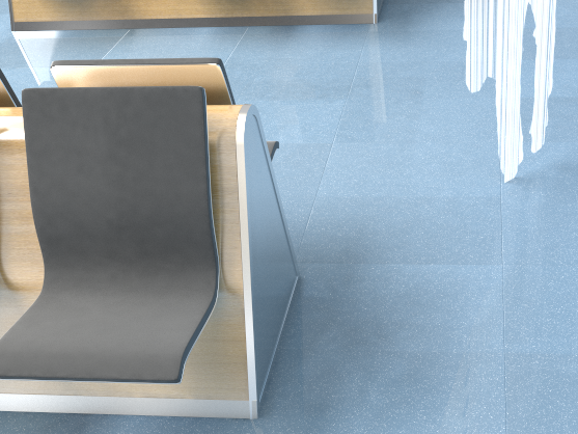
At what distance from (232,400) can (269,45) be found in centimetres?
311

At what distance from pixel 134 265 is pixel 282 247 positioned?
58 cm

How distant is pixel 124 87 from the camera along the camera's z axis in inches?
96.6

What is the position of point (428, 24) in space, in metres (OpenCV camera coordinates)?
(0.81, -1.12, 5.41)

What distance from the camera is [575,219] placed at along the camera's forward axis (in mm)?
3368

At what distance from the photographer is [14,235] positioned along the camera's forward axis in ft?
8.72

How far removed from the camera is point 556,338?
277 cm

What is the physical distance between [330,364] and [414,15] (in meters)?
3.31

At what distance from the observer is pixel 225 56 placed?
206 inches

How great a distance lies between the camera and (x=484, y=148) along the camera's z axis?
13.0ft

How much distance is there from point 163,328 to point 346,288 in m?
0.93

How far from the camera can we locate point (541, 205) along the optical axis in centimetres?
349

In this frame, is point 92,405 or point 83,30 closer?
point 92,405

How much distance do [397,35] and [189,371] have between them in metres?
3.17

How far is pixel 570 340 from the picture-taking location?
9.05 ft

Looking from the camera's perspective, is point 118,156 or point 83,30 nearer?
point 118,156

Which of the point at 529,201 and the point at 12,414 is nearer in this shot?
the point at 12,414

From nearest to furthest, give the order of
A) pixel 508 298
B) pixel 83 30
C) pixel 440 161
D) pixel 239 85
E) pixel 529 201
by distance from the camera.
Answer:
pixel 508 298 → pixel 529 201 → pixel 440 161 → pixel 239 85 → pixel 83 30

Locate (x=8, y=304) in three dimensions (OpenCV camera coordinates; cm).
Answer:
(-80, 25, 270)

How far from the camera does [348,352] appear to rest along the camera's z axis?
9.27ft

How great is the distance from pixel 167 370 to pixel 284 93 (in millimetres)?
2676

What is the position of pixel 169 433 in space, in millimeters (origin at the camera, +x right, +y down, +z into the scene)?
(-337, 611, 2597)

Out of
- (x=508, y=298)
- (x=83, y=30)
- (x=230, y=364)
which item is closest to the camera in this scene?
(x=230, y=364)
